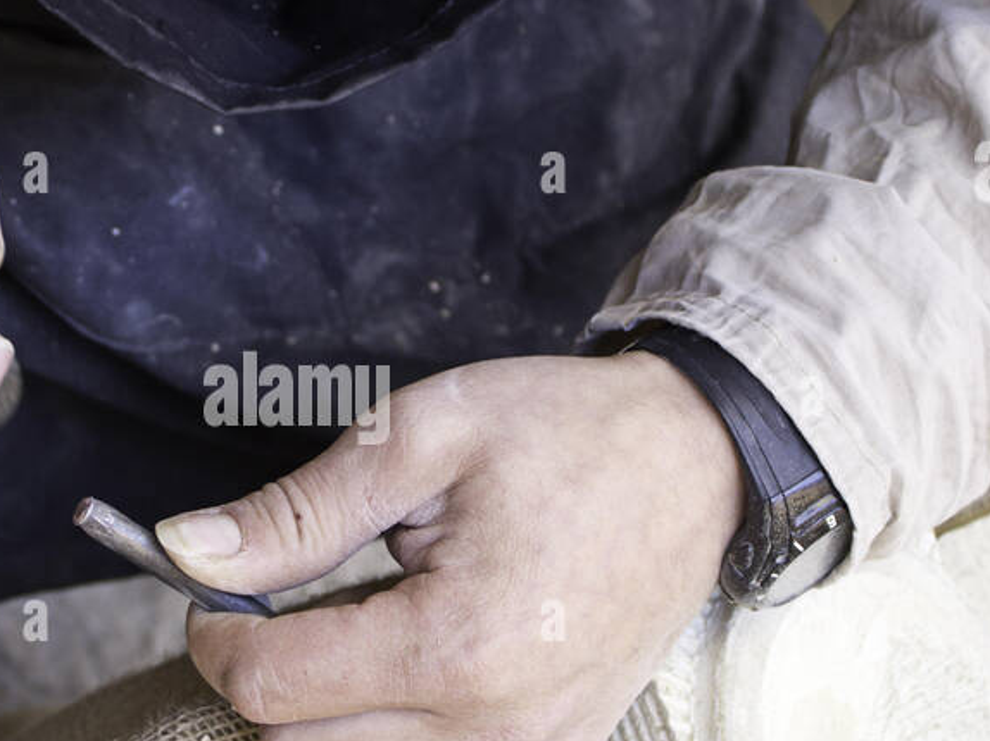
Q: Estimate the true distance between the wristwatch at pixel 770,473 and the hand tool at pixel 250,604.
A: 147 mm
